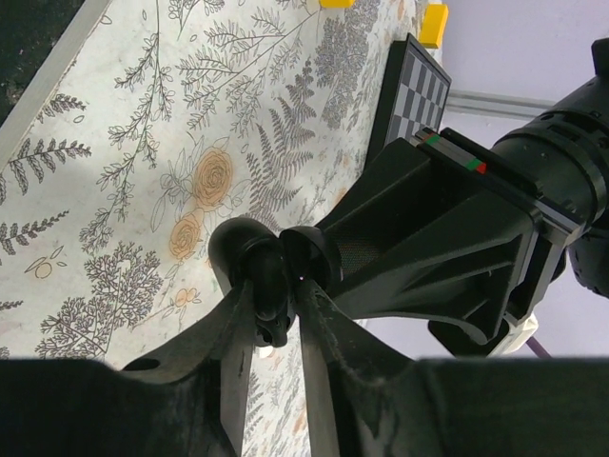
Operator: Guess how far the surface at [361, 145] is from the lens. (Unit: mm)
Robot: 488
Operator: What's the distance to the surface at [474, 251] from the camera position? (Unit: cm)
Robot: 15.3
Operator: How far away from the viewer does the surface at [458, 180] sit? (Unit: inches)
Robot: 6.9
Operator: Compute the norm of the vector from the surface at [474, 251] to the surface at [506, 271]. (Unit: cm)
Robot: 3.2
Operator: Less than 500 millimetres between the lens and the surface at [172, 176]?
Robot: Yep
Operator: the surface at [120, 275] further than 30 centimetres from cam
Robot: Nope
